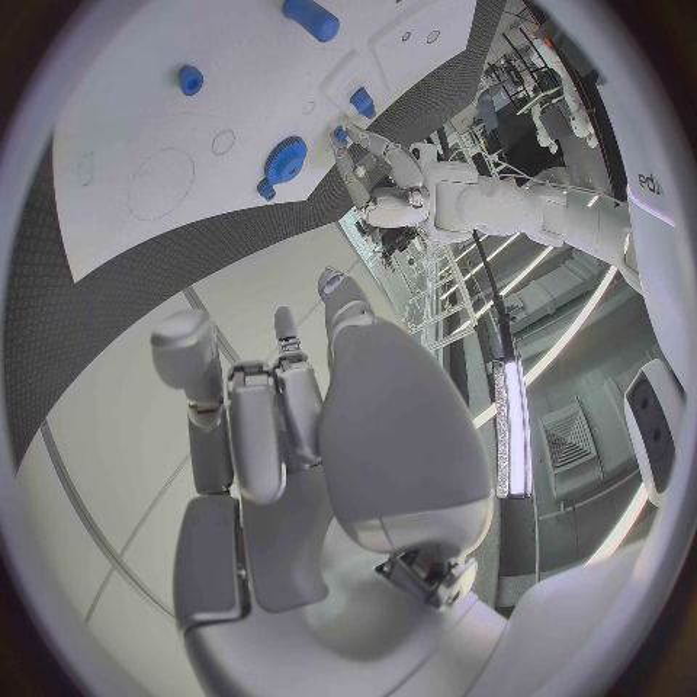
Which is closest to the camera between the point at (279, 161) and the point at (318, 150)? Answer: the point at (279, 161)
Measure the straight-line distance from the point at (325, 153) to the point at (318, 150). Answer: about 1.1 in
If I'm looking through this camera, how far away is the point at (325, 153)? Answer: about 10.7 in
